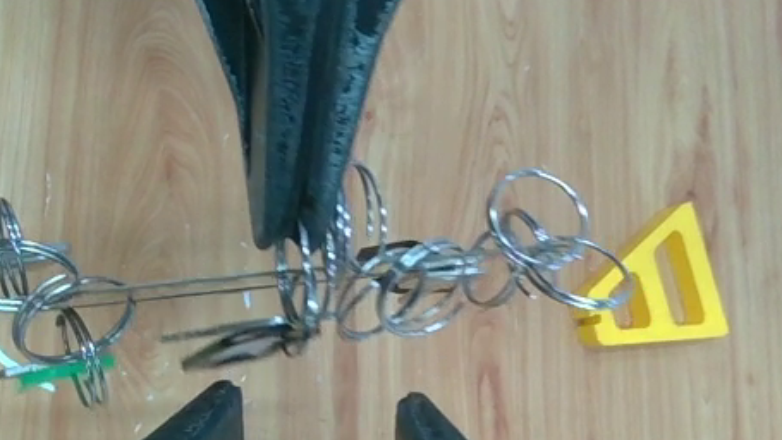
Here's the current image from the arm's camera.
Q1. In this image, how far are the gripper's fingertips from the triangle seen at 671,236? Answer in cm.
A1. Approximately 42.6cm.

